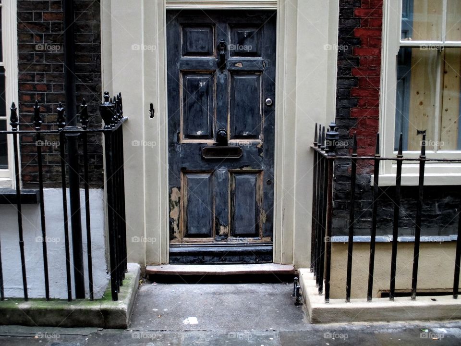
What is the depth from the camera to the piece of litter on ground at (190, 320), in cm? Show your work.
Edge pixels: (182, 322), (197, 321)
True size across the line of sight ≈ 12.4 cm
Size in the image = √((197 − 182)² + (322 − 321)²) = 15 px
Focal length ≈ 480 px
Depth = focal length × true size ÷ size in the image = 480 × 12.4 ÷ 15 = 396.8 cm
